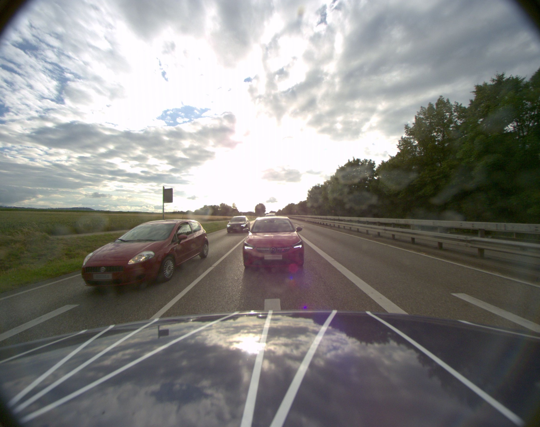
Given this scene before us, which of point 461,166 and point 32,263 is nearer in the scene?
point 32,263

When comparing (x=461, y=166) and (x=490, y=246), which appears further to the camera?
(x=461, y=166)

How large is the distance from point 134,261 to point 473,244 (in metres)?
8.63

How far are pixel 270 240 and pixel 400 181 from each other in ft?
78.1

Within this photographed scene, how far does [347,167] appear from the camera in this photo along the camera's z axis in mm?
41394

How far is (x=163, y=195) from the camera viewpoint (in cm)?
1333

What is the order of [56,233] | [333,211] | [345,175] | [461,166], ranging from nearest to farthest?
[56,233] → [461,166] → [345,175] → [333,211]

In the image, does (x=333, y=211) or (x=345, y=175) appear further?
(x=333, y=211)

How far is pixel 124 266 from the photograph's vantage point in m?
3.81

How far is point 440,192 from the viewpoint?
2013cm

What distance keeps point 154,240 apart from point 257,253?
11.5ft

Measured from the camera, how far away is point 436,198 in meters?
21.3

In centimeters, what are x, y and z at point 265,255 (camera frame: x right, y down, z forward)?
(-15, 100, 472)

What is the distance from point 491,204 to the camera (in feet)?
49.9

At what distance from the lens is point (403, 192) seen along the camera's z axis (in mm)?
22510

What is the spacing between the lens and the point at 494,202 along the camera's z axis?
49.9 feet

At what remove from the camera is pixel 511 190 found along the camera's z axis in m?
15.2

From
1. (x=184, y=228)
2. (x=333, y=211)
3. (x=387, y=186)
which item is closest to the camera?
(x=184, y=228)

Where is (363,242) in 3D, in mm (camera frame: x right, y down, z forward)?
(5018, 1442, 10307)

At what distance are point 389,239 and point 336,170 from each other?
36.5 m

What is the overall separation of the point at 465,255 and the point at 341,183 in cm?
3615

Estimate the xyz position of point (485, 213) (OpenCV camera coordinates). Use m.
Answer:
(18.29, -0.15, 16.19)

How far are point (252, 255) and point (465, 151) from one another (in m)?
18.5
